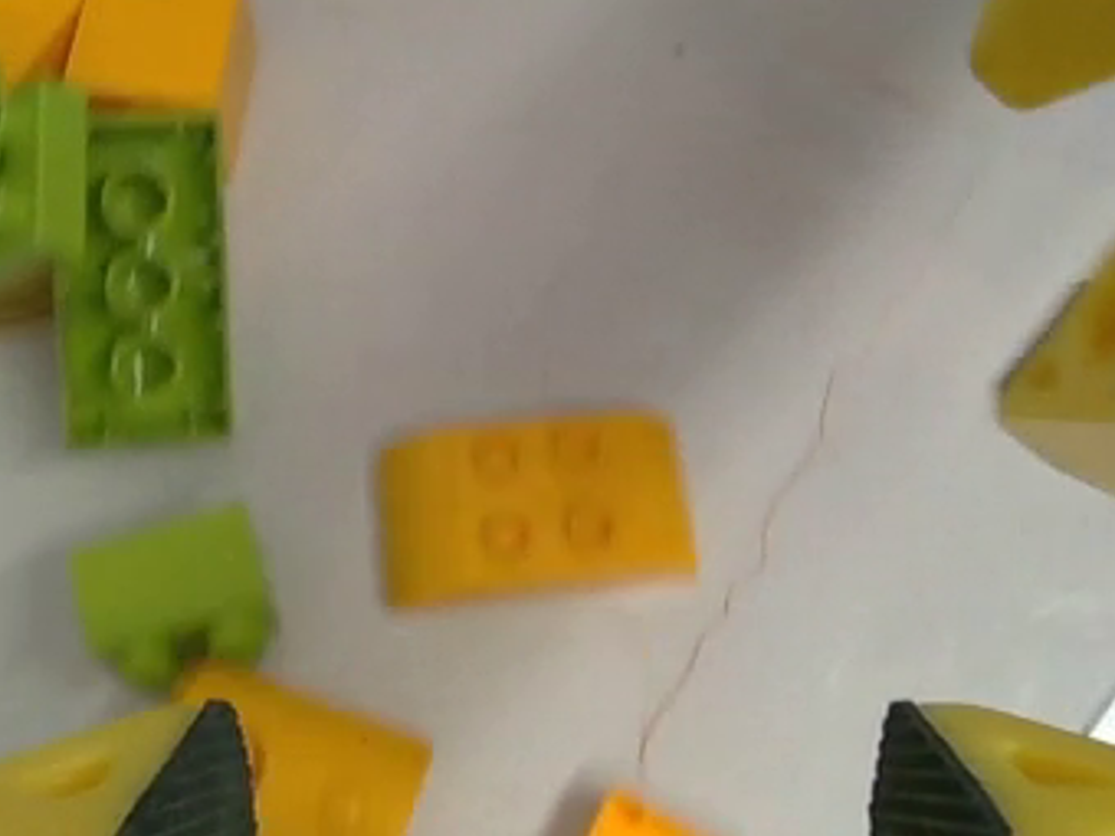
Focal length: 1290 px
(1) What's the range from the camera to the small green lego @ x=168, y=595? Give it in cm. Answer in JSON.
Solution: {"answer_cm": 22.3}
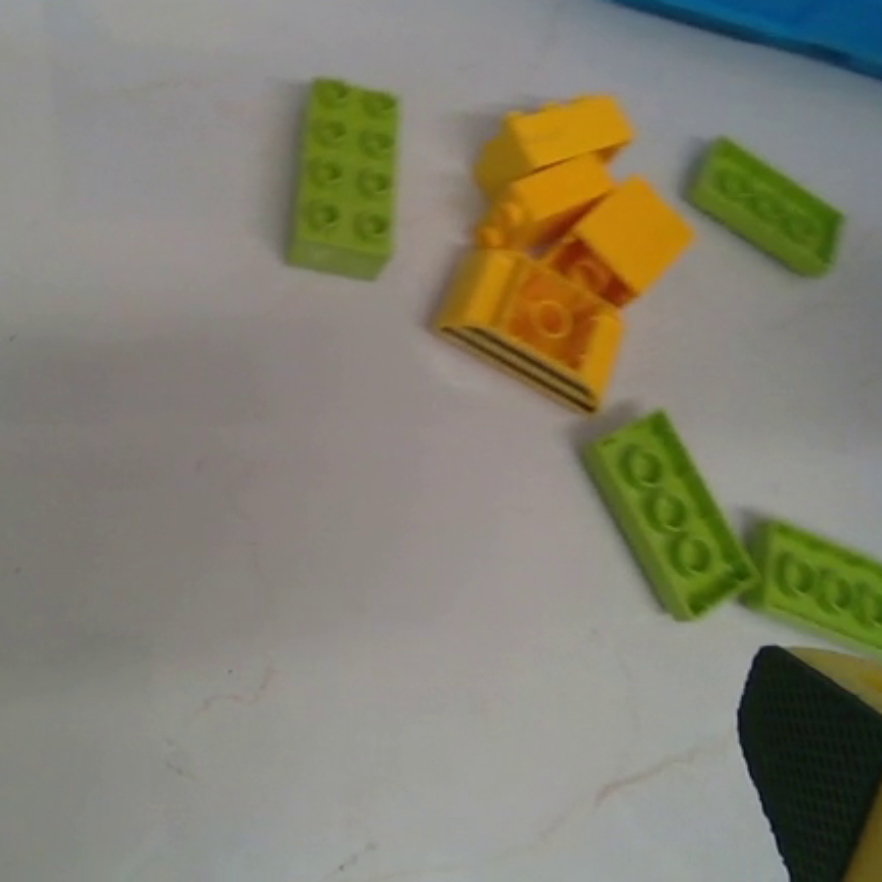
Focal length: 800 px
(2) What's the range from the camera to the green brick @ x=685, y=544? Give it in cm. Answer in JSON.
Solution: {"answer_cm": 26.0}
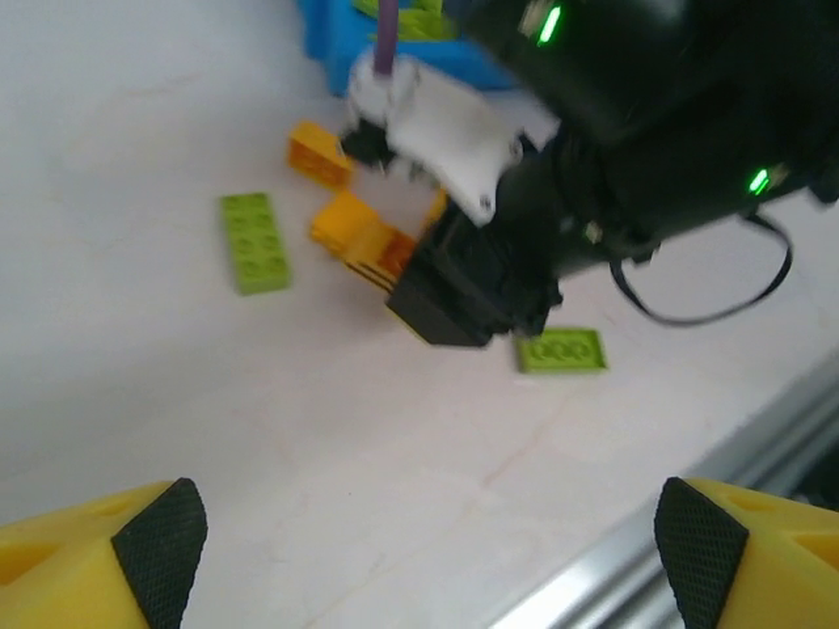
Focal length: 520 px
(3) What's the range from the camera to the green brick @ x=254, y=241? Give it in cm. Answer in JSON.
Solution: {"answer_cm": 31.6}
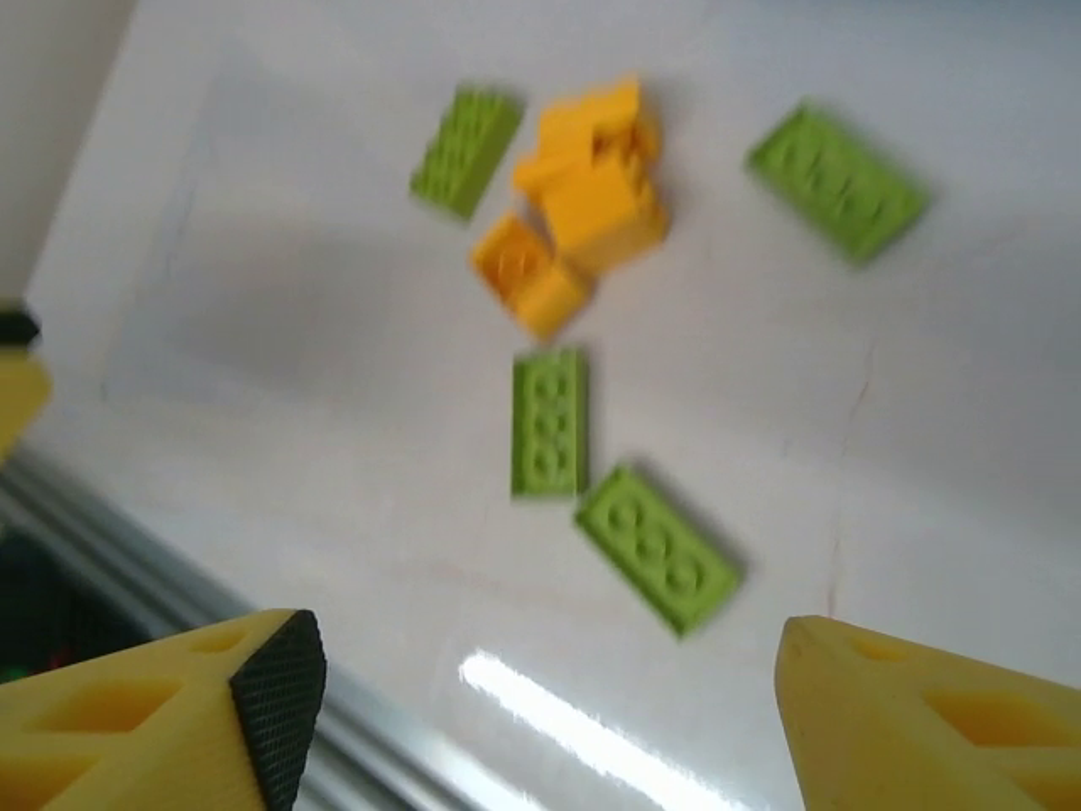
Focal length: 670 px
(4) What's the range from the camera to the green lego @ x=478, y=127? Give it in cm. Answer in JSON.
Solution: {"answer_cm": 32.8}
